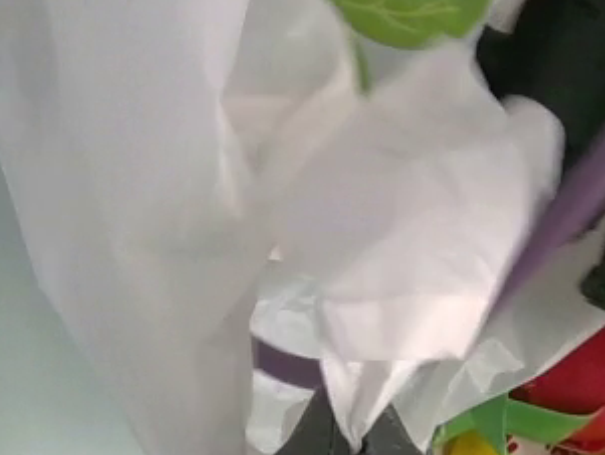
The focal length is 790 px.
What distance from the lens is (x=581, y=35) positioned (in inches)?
7.62

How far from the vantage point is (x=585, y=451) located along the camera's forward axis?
0.38 meters

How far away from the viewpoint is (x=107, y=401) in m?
0.30

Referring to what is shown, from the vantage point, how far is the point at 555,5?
0.20 m

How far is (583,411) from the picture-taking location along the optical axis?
1.121ft
